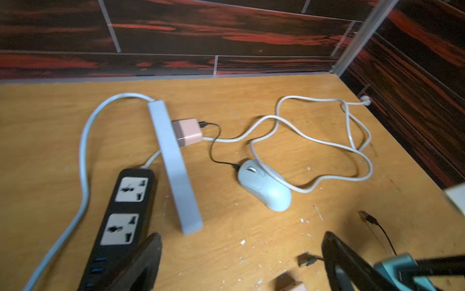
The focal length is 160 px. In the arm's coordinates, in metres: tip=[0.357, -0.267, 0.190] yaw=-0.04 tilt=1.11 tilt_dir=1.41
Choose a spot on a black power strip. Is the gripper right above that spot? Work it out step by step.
Black power strip: pixel (125, 222)
Spot straight below the gripper: (208, 260)
Offset right in the image ≈ -0.114 m
Offset up in the image ≈ 0.035 m
Image right, in the arm's axes = (cos(yaw), sin(yaw)) = (cos(-0.04), sin(-0.04)) = (0.999, -0.040)
Image up, in the arm's axes = (-sin(yaw), cos(yaw)) = (0.040, 0.999)
Move = offset right × image right + offset up × image up = -0.114 × (0.999, -0.040) + 0.035 × (0.040, 0.999) = (-0.112, 0.040) m
New position = tip + move = (0.357, -0.267) + (-0.112, 0.040) = (0.245, -0.227) m
Distance to move = √((-0.112)² + 0.040²) = 0.119 m
Lined up (within 0.02 m)? 0.119 ≥ 0.02, so no
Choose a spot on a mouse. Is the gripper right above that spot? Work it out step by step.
Mouse: pixel (264, 187)
Spot straight below the gripper: (208, 260)
Offset right in the image ≈ 0.081 m
Offset up in the image ≈ 0.097 m
Image right, in the arm's axes = (cos(yaw), sin(yaw)) = (cos(-0.04), sin(-0.04)) = (0.999, -0.040)
Image up, in the arm's axes = (-sin(yaw), cos(yaw)) = (0.040, 0.999)
Move = offset right × image right + offset up × image up = 0.081 × (0.999, -0.040) + 0.097 × (0.040, 0.999) = (0.085, 0.094) m
New position = tip + move = (0.357, -0.267) + (0.085, 0.094) = (0.442, -0.173) m
Distance to move = √(0.085² + 0.094²) = 0.127 m
Lined up (within 0.02 m)? 0.127 ≥ 0.02, so no
